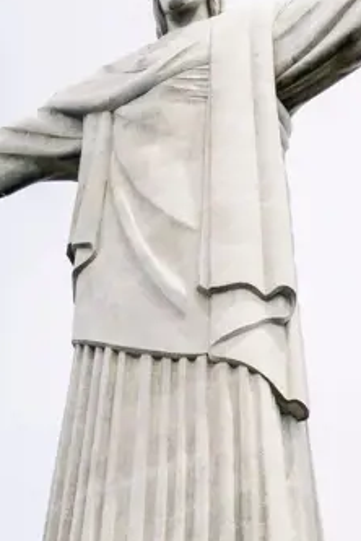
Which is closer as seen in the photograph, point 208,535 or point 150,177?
point 208,535

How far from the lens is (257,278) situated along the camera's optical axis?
22.9ft

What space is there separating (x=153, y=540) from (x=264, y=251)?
2318 millimetres

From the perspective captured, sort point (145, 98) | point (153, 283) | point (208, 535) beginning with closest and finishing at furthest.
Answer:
point (208, 535), point (153, 283), point (145, 98)

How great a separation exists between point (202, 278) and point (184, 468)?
4.72 feet

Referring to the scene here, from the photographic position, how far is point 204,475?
20.2 feet

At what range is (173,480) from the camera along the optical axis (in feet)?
20.6

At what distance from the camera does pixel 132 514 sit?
622 centimetres

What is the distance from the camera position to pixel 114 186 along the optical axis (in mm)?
8239

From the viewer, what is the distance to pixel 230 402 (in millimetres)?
6438

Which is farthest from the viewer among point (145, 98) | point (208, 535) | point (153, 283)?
point (145, 98)

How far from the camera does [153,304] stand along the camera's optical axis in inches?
282

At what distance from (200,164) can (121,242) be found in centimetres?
91

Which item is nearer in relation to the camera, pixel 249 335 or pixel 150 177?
pixel 249 335

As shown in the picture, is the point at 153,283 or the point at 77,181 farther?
the point at 77,181

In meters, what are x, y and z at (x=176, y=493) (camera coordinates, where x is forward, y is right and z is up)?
(6.19, -0.03, -1.40)

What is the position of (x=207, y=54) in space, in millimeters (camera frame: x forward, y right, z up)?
(8642, 233, 1869)

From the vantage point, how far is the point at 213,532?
5.93 meters

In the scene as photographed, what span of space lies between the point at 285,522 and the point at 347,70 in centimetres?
417

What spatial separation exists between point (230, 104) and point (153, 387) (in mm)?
2624

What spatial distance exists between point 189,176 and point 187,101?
848mm

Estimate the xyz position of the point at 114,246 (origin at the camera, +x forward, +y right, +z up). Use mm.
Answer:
(7821, -517, 191)

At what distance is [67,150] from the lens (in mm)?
9113
